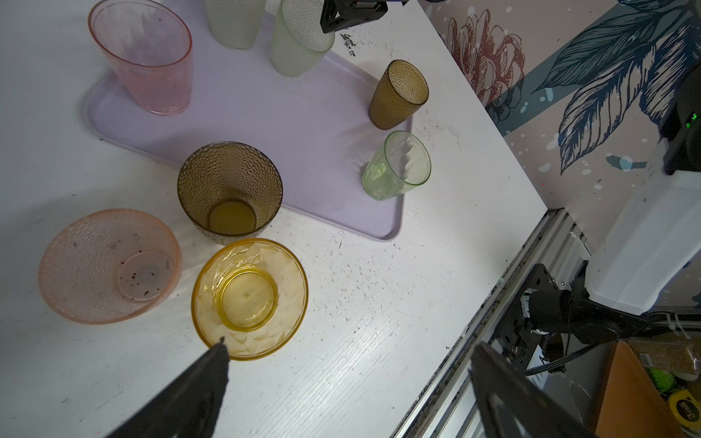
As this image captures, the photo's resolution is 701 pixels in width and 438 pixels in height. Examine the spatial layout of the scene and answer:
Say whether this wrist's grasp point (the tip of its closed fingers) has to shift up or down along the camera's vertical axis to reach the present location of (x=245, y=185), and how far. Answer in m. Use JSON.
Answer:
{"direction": "up", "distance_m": 0.079}

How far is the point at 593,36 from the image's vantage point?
0.448 m

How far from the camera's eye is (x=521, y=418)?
69 millimetres

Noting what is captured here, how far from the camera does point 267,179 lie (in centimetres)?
23.6

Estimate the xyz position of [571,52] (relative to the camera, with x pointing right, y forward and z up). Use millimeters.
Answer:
(434, 478, 293)

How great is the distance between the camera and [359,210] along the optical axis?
1.164ft

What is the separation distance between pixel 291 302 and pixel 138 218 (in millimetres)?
139

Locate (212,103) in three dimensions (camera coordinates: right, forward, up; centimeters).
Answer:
(-17.2, 31.0, 12.9)

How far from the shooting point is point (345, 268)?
32.3cm

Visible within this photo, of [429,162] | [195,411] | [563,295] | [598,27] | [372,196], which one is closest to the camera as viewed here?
[195,411]

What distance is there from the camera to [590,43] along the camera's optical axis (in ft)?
1.495

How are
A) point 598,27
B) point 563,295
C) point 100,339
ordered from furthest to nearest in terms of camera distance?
point 598,27 → point 563,295 → point 100,339

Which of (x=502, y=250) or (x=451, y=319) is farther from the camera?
(x=502, y=250)

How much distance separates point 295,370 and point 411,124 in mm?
400

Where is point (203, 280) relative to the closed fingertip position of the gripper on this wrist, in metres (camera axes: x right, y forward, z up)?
(-0.108, 0.090, 0.004)

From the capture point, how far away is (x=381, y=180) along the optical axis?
32.3 centimetres

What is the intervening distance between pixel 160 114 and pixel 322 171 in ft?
0.643

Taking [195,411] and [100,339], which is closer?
[195,411]

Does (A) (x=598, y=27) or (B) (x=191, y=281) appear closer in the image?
(B) (x=191, y=281)

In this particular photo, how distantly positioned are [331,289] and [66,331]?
0.237m

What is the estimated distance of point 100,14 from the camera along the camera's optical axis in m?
0.213

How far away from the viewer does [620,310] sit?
0.311 m

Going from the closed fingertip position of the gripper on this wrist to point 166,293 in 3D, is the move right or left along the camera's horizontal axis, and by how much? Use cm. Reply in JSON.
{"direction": "left", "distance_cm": 13.1}

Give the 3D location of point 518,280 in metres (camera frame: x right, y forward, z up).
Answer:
(0.313, 0.456, -0.117)

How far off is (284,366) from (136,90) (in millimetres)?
301

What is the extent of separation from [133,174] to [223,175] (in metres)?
0.101

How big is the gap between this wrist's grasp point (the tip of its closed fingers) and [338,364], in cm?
22.3
